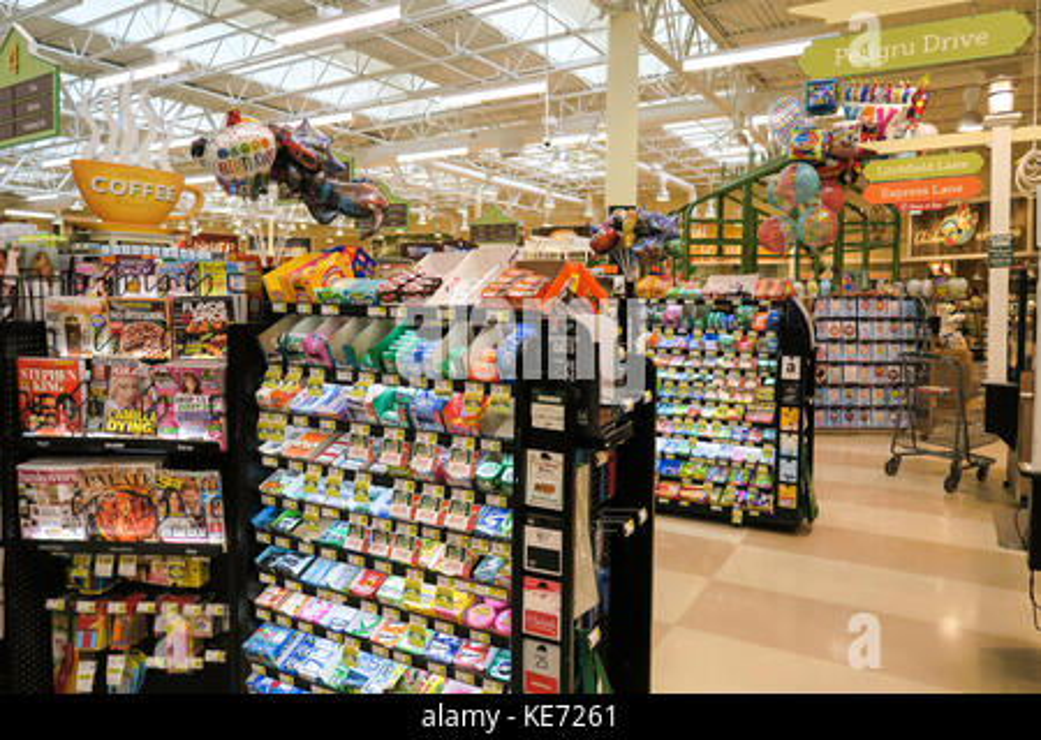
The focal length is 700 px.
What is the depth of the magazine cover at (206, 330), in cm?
300.0
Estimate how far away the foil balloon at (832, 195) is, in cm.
714.8
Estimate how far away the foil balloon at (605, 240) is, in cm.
549.6
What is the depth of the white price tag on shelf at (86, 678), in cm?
312.0
